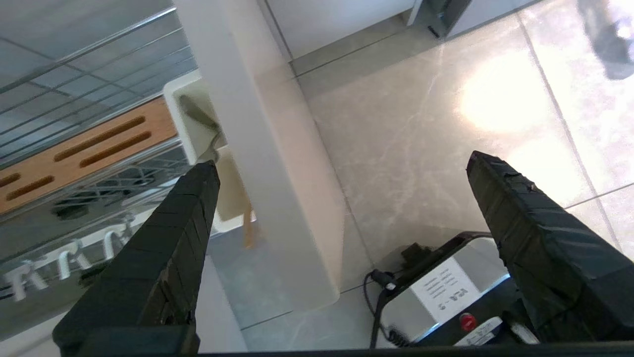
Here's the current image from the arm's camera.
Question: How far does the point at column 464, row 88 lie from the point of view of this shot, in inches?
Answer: Somewhere near 32.3 inches.

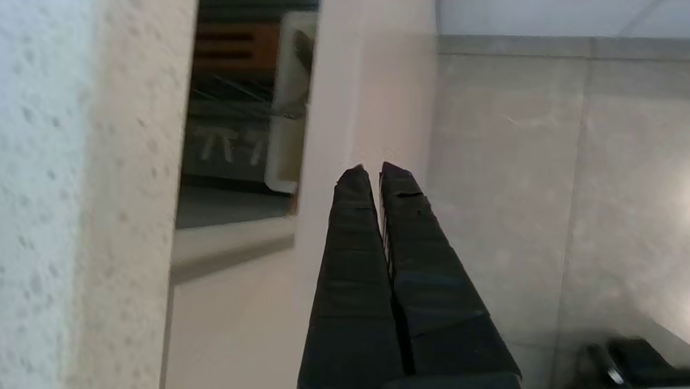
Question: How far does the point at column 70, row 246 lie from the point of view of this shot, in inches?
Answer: Somewhere near 4.2 inches.

